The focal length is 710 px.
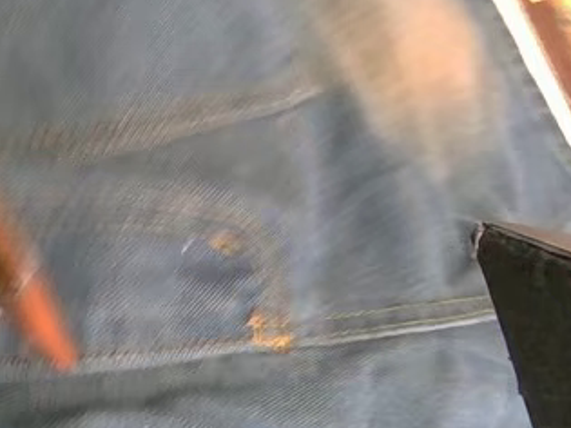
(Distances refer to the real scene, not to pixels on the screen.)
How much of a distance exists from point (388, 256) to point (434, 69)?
0.13 metres

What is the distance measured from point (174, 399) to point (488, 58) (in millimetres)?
303

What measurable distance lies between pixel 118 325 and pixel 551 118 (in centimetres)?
34.1

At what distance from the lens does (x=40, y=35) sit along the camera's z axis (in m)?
0.20

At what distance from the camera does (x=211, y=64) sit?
0.24 m

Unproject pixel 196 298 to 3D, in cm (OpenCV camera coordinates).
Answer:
(-2.5, 2.4, 20.0)

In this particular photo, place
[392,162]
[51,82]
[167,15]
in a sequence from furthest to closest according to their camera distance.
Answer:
[392,162]
[167,15]
[51,82]

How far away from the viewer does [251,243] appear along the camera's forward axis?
0.738 ft

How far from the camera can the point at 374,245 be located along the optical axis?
0.894 feet

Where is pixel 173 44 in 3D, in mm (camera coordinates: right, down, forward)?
(-37, -56, 234)

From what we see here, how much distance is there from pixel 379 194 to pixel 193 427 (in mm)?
133

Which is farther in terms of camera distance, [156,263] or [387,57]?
[387,57]

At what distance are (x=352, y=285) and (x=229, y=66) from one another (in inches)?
3.47

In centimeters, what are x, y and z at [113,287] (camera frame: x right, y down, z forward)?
(-4.4, 1.9, 18.0)

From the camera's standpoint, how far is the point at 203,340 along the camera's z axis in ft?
0.65

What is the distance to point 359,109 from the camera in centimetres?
30.0

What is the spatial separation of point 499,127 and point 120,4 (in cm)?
23.9

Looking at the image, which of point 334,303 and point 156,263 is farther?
point 334,303

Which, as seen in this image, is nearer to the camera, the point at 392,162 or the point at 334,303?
the point at 334,303

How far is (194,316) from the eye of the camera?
198 mm

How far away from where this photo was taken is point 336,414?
23.0 cm

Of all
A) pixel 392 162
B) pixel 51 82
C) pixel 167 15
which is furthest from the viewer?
pixel 392 162

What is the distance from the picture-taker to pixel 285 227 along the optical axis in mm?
241
